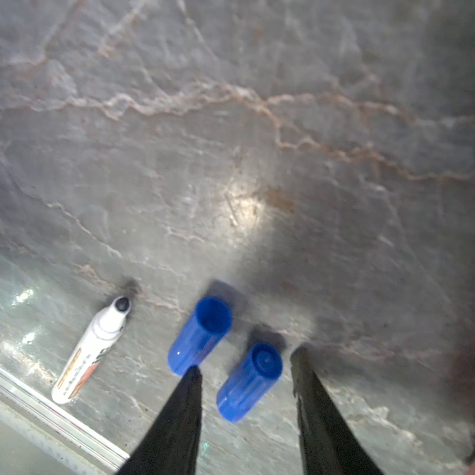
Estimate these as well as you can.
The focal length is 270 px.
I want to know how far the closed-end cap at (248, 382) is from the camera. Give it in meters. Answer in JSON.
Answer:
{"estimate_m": 0.094}
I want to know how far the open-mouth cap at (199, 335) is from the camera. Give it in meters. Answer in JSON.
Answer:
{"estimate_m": 0.091}
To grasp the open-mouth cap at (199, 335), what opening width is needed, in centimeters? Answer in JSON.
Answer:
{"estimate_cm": 1.3}
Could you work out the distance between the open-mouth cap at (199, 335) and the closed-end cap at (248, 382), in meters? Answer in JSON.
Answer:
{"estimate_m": 0.024}
